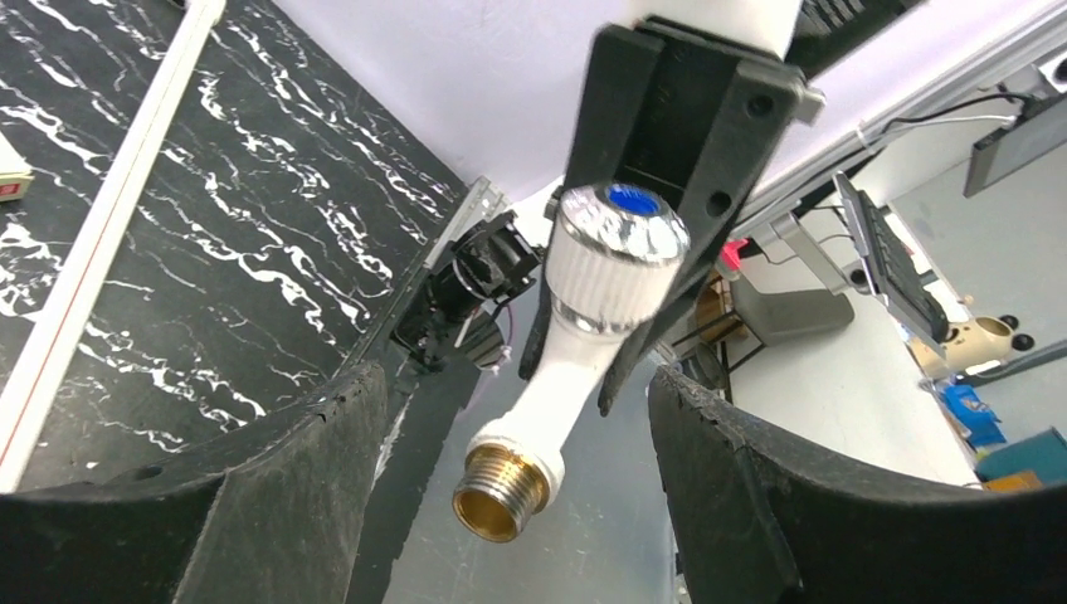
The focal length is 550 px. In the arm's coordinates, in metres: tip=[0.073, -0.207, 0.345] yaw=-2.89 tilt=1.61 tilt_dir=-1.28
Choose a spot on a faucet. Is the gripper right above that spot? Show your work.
Faucet: pixel (592, 327)
Going straight down, the gripper lands: below the image
Offset right in the image ≈ 0.015 m
Offset up in the image ≈ 0.015 m
Image right, in the arm's axes = (cos(yaw), sin(yaw)) = (cos(-2.89), sin(-2.89)) = (-0.969, -0.249)
Image up, in the arm's axes = (-sin(yaw), cos(yaw)) = (0.249, -0.969)
Move = offset right * image right + offset up * image up = 0.015 * (-0.969, -0.249) + 0.015 * (0.249, -0.969) = (-0.011, -0.018) m
Target = tip + move = (0.073, -0.207) + (-0.011, -0.018) = (0.062, -0.225) m
Distance to move = sqrt((-0.011)^2 + (-0.018)^2) = 0.021 m
Lined up (within 0.02 m)? 0.021 >= 0.02, so no
